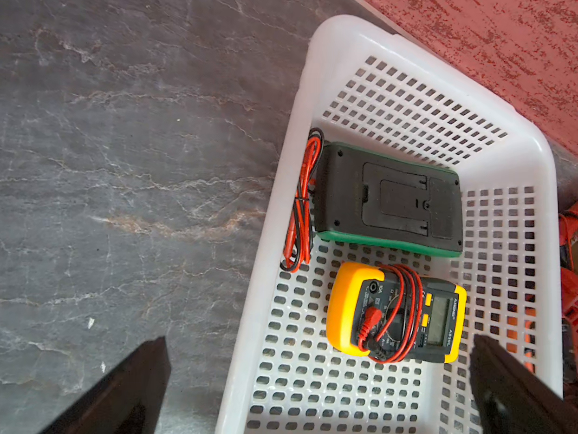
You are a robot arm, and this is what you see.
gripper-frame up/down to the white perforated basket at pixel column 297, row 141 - Up: 2.1 cm
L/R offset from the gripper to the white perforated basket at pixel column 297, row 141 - Left: 1.1 cm
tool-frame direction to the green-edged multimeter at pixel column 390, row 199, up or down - Down
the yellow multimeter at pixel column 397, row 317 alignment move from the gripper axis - Right: 6.5 cm, down: 12.1 cm
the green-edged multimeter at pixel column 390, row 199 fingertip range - 20.4 cm
